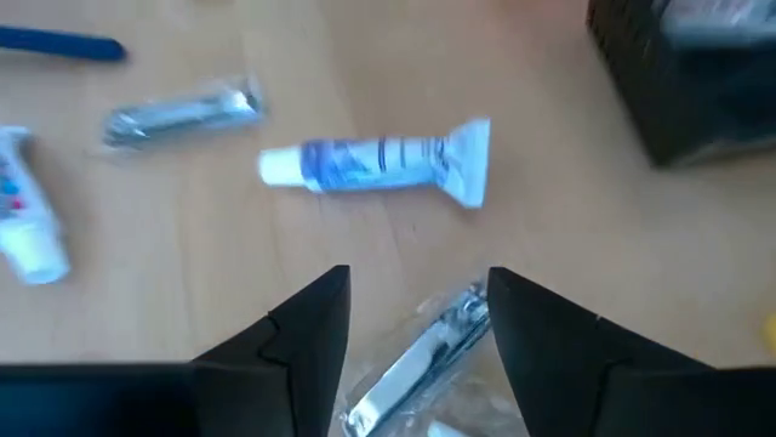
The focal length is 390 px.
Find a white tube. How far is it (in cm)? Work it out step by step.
Pixel: (383, 163)
Edge pixels: (257, 163), (488, 163)
Span in pixels = 488 - 257 = 231 px
Real span ≈ 9.9 cm
Distance from the camera = focal length · real span / span in pixels = 390 · 9.9 / 231 = 16.7 cm
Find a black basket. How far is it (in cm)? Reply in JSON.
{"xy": [699, 92], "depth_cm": 12.7}
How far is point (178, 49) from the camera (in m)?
0.222
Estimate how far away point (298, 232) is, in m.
0.176
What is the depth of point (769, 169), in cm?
16.4
